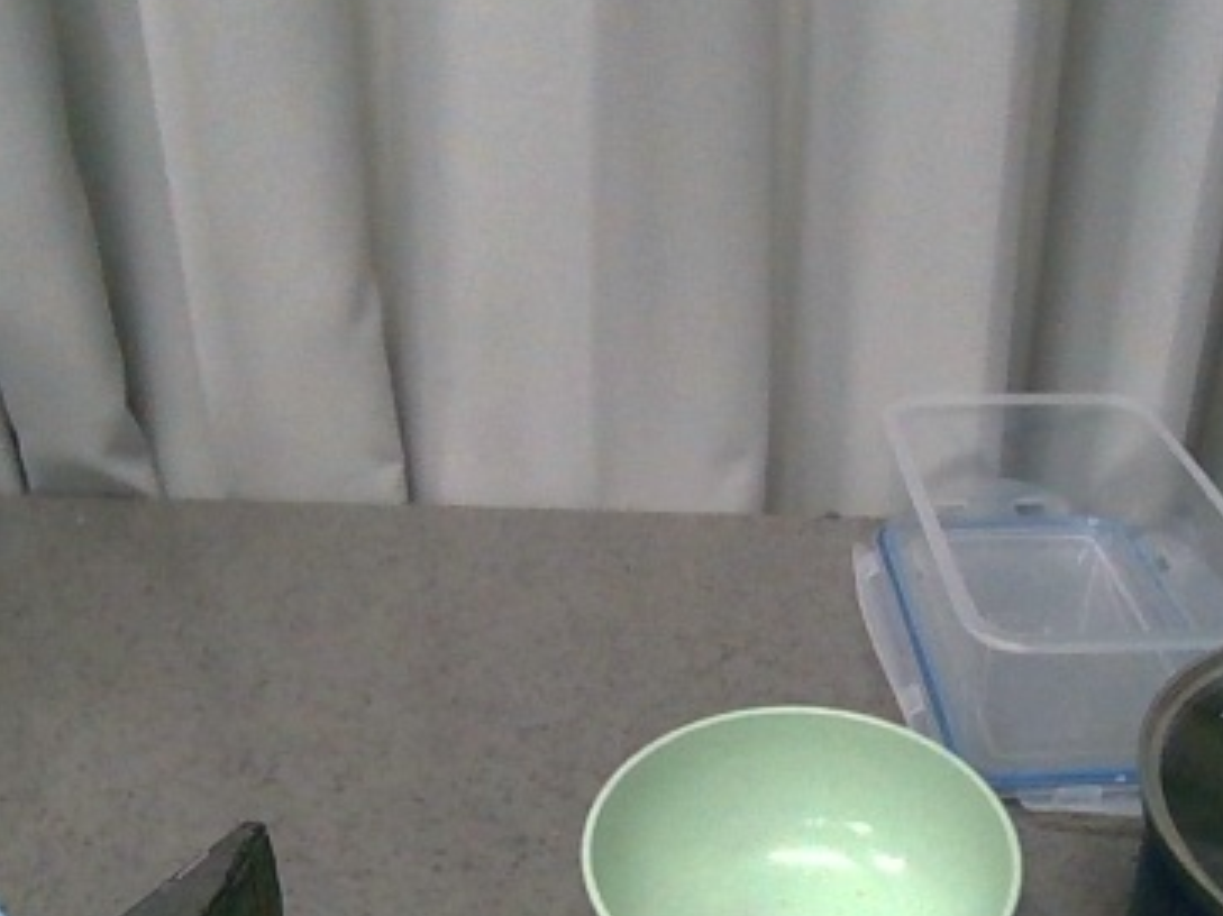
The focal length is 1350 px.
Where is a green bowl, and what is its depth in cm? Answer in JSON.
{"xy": [803, 873], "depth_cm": 46.0}
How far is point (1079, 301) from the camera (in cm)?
66.5
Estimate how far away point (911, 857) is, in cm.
45.0
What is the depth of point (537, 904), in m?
0.464
